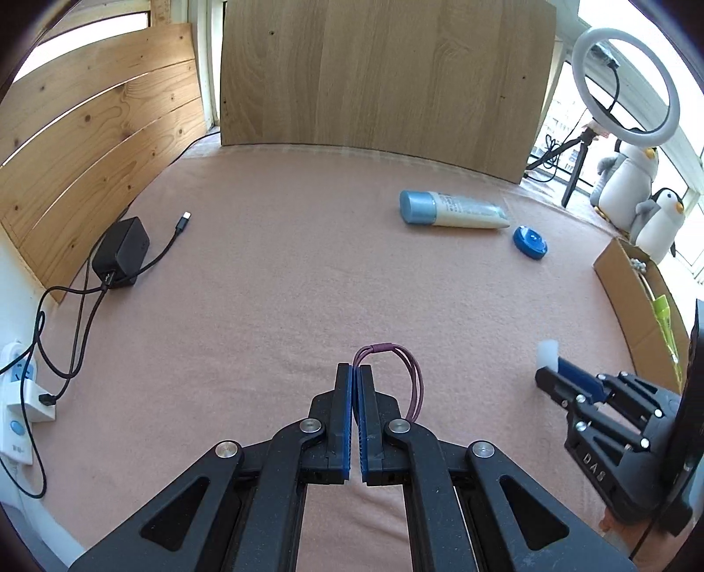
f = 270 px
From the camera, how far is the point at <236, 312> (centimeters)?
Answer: About 19.6 cm
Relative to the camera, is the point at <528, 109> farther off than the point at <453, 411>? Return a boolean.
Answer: True
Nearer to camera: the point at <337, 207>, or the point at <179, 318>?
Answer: The point at <179, 318>
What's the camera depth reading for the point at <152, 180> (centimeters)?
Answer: About 31.0 cm
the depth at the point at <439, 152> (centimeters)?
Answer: About 38.4 cm
